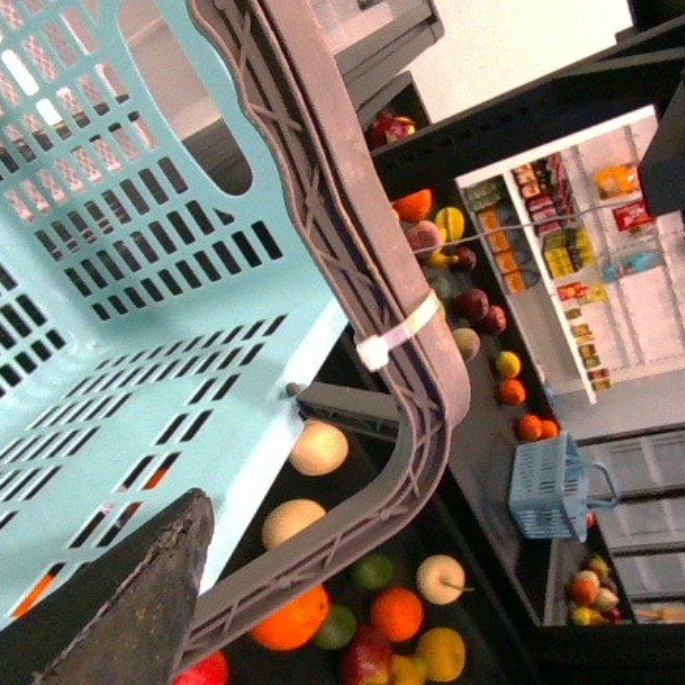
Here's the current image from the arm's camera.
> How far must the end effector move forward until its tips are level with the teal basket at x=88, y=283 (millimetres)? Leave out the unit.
315
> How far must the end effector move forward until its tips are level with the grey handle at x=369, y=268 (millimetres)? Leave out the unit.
88
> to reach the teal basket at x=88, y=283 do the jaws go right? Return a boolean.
False
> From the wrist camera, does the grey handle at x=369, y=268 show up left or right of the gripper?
left
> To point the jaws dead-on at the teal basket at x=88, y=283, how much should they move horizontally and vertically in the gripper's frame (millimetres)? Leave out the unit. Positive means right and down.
(-217, 82)
